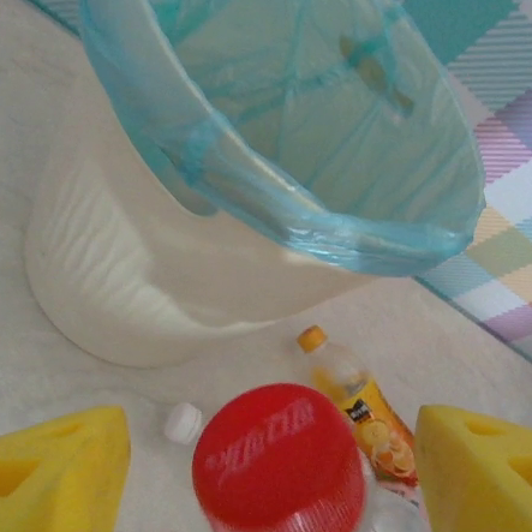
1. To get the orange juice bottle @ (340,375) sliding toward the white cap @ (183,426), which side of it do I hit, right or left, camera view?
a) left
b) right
b
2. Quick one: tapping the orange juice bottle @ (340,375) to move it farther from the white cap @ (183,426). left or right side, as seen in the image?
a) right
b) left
b
